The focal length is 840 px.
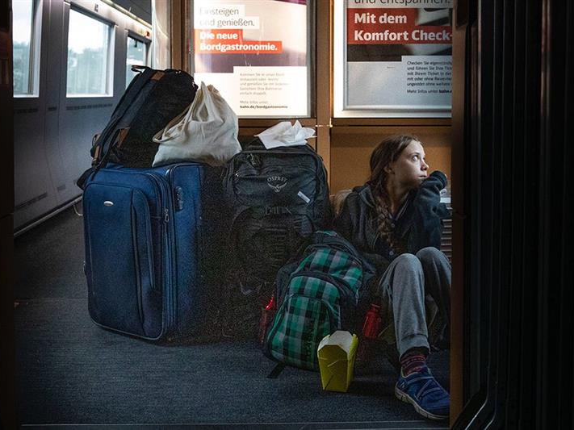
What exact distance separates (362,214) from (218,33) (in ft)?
3.23

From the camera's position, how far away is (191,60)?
3580 millimetres

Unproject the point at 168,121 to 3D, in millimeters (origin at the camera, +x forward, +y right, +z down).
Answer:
(3476, -491, -388)

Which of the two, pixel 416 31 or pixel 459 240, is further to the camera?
pixel 416 31

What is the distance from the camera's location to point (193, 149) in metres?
3.47

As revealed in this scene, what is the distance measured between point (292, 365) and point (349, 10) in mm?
1538

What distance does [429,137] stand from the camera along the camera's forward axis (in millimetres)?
3619

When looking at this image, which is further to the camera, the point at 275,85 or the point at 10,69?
the point at 275,85

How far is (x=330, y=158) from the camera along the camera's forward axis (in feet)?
12.2

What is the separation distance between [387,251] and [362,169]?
41cm

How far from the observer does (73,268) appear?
3.79 m

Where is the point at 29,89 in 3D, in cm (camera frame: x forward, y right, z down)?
(586, -180, -88)

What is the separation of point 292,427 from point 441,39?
5.72 feet

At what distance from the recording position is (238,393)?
10.4ft

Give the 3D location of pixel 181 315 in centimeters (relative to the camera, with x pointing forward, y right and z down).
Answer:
(351, -44, 42)

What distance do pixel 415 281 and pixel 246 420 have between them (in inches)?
34.3

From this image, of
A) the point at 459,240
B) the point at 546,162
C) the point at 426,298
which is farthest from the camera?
the point at 426,298

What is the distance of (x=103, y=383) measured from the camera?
3.26m

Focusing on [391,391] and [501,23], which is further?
[391,391]

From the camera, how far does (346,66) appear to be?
3.66m

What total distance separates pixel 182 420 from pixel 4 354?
2.49ft

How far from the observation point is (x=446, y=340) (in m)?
3.38

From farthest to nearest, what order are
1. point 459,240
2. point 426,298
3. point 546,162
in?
point 426,298 → point 459,240 → point 546,162
